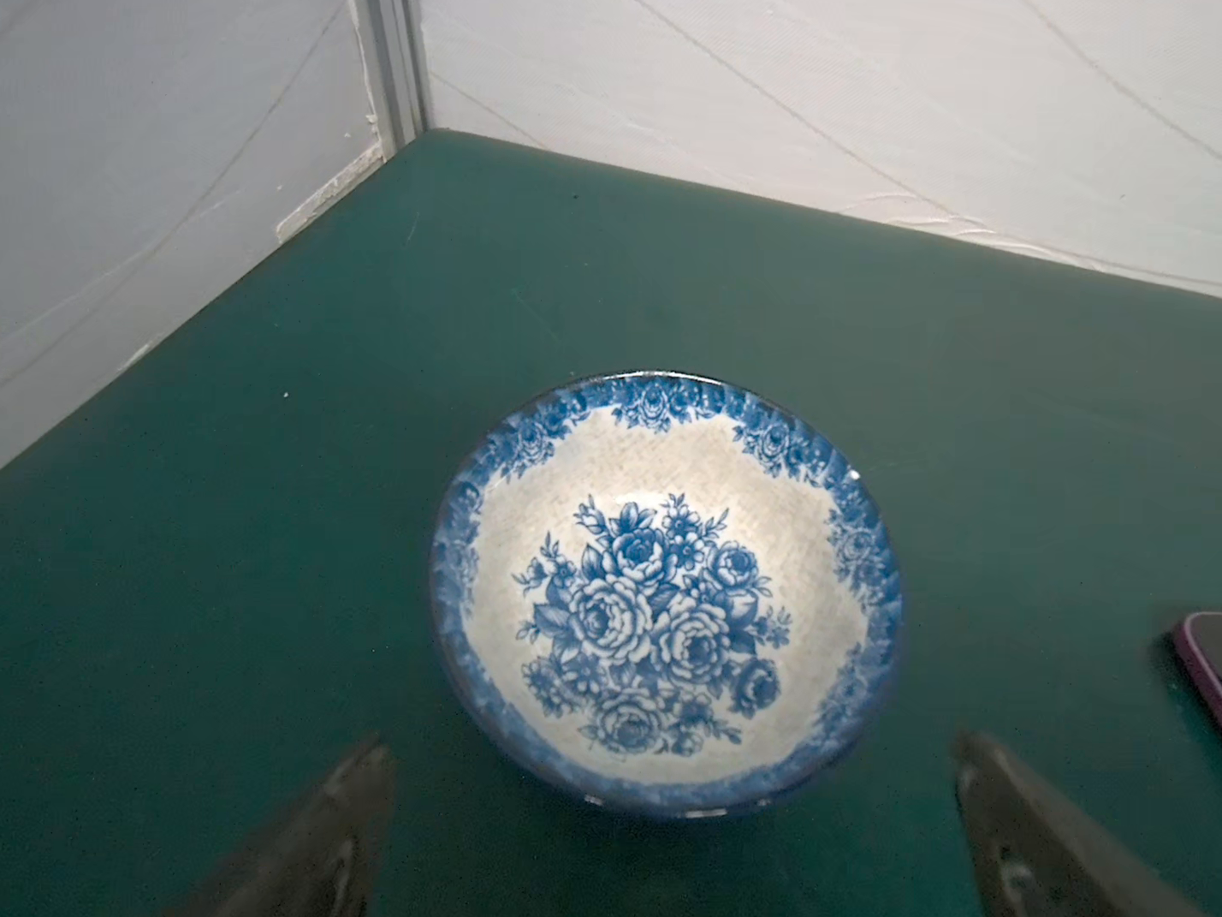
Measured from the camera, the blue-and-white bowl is 18.5 cm away.
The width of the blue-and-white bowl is 11.0 cm.
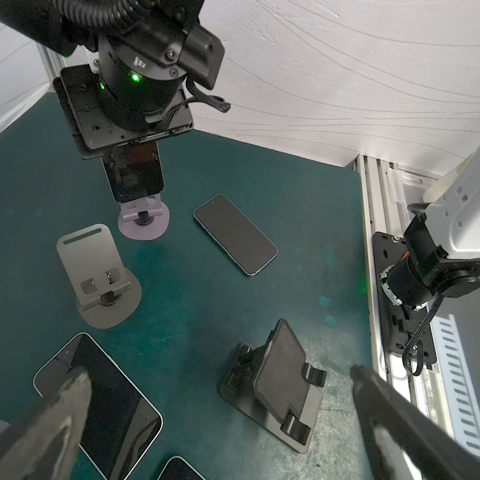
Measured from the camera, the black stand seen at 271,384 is 24.0 cm away.
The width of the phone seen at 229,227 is 6.9 cm.
